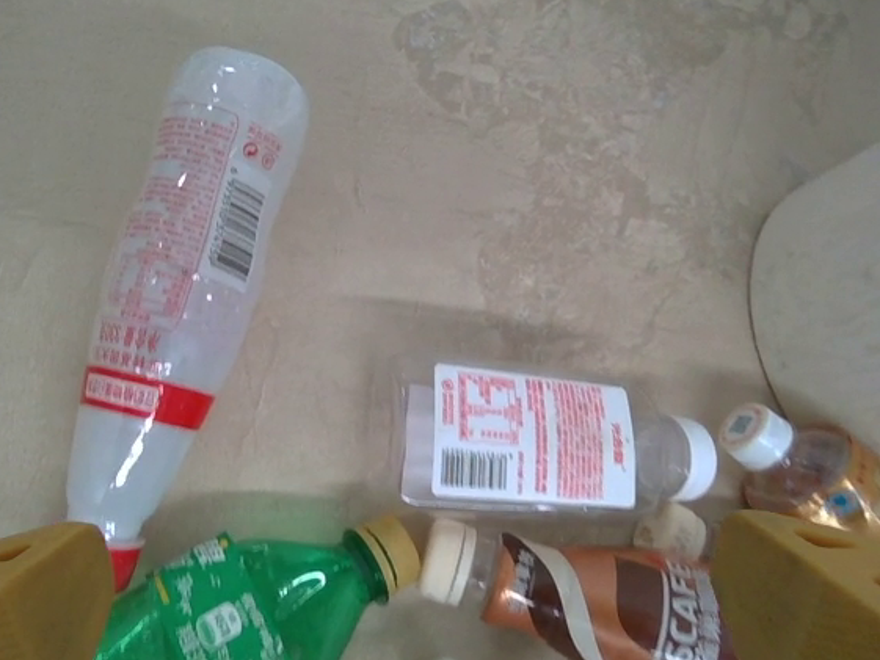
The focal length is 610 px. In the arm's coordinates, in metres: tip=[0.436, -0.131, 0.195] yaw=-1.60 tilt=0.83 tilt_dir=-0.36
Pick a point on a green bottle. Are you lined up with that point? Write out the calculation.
Green bottle: pixel (242, 615)
Where the gripper would land if lowered vertically: (263, 527)
Error right in the picture ≈ -0.010 m
Error up in the picture ≈ -0.028 m
Picture right, in the arm's axes = (cos(yaw), sin(yaw)) = (cos(-1.60), sin(-1.60)) = (-0.029, -1.000)
Picture up, in the arm's axes = (-sin(yaw), cos(yaw)) = (1.000, -0.029)
Move = error right * picture right + error up * picture up = -0.010 * (-0.029, -1.000) + (-0.028) * (1.000, -0.029) = (-0.028, 0.011) m
Target = tip + move = (0.436, -0.131) + (-0.028, 0.011) = (0.408, -0.120) m
Length of the move = sqrt((-0.028)^2 + 0.011^2) = 0.030 m
Lined up (within 0.02 m)? 0.030 >= 0.02, so no
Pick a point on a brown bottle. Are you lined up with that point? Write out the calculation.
Brown bottle: pixel (610, 607)
Where the gripper would land if lowered vertically: (263, 527)
Error right in the picture ≈ 0.124 m
Error up in the picture ≈ -0.028 m
Picture right, in the arm's axes = (cos(yaw), sin(yaw)) = (cos(-1.60), sin(-1.60)) = (-0.029, -1.000)
Picture up, in the arm's axes = (-sin(yaw), cos(yaw)) = (1.000, -0.029)
Move = error right * picture right + error up * picture up = 0.124 * (-0.029, -1.000) + (-0.028) * (1.000, -0.029) = (-0.032, -0.123) m
Target = tip + move = (0.436, -0.131) + (-0.032, -0.123) = (0.404, -0.254) m
Length of the move = sqrt((-0.032)^2 + (-0.123)^2) = 0.127 m
Lined up (within 0.02 m)? 0.127 >= 0.02, so no
